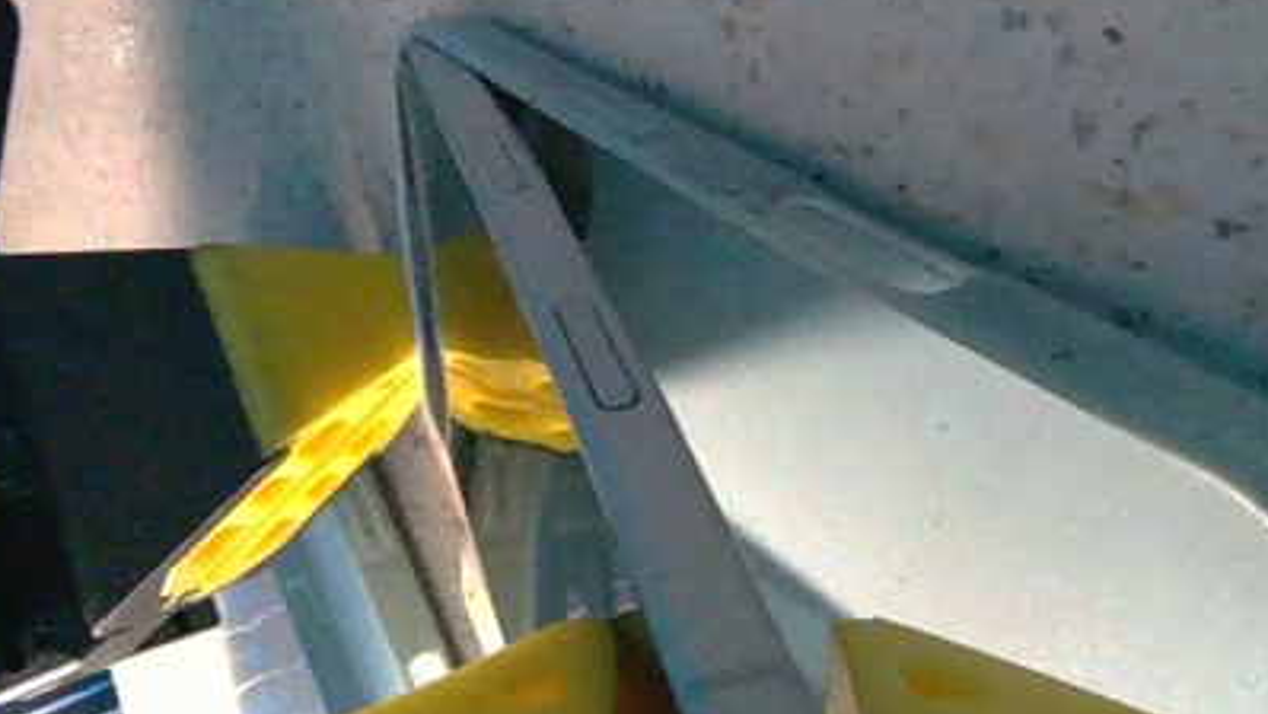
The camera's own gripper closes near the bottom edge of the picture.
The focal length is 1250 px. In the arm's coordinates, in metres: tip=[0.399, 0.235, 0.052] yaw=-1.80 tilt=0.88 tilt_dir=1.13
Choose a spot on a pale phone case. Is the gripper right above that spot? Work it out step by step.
Pale phone case: pixel (1072, 498)
Spot straight below the gripper: (1063, 506)
Gap right in the image ≈ 0.001 m
Gap up in the image ≈ 0.001 m
Image right, in the arm's axes = (cos(yaw), sin(yaw)) = (cos(-1.80), sin(-1.80)) = (-0.227, -0.974)
Image up, in the arm's axes = (-sin(yaw), cos(yaw)) = (0.974, -0.227)
Move = gap right × image right + gap up × image up = 0.001 × (-0.227, -0.974) + 0.001 × (0.974, -0.227) = (0.001, -0.001) m
New position = tip + move = (0.399, 0.235) + (0.001, -0.001) = (0.400, 0.234) m
Length of the move = √(0.001² + (-0.001)²) = 0.001 m
Lined up (within 0.02 m)? 0.001 < 0.02, so yes
